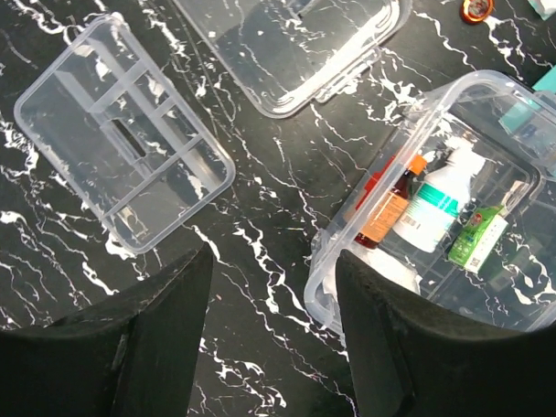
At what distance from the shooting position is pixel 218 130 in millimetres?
377

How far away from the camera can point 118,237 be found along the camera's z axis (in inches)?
16.40

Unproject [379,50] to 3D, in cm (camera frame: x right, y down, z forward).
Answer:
(9.7, -15.2, 34.3)

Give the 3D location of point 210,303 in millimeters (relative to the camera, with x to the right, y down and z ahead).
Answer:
(-80, 112, 425)

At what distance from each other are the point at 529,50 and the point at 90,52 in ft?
1.42

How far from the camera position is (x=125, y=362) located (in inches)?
2.64

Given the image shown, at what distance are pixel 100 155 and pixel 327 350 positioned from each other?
34.4 cm

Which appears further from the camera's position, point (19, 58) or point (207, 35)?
point (19, 58)

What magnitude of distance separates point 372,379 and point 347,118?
0.31 metres

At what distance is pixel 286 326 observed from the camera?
421 millimetres

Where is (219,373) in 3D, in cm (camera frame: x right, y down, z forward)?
(-7.2, 20.6, 44.6)

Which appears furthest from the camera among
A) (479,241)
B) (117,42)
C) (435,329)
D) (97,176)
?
(97,176)

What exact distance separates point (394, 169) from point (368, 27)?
6.76 inches

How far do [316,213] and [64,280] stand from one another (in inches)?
12.62

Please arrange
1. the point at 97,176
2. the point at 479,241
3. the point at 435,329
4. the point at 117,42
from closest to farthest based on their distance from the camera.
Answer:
the point at 435,329 → the point at 479,241 → the point at 117,42 → the point at 97,176

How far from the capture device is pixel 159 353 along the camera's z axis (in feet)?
0.28

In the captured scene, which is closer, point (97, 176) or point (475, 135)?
point (475, 135)

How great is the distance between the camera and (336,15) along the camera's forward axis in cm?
34.0

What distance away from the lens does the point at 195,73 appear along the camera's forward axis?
366 mm

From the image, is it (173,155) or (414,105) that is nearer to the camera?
(414,105)

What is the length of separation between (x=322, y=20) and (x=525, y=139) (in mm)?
215

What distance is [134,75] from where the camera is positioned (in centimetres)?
37.2

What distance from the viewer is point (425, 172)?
36.5 cm
